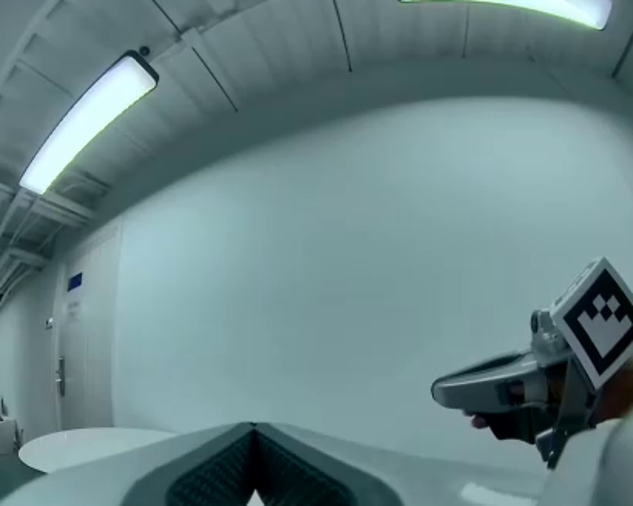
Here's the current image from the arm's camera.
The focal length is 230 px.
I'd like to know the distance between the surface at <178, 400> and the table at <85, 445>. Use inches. approx. 17.6 in
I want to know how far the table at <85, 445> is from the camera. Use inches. approx. 15.9 in
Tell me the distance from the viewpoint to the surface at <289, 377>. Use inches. approx. 29.0 in
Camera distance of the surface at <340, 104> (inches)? approx. 44.1 in
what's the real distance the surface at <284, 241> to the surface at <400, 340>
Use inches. approx. 21.4 in
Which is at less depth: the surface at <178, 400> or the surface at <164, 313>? the surface at <178, 400>
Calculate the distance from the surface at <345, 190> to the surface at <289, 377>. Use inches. approx. 28.7 in
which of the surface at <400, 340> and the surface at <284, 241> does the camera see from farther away the surface at <284, 241>
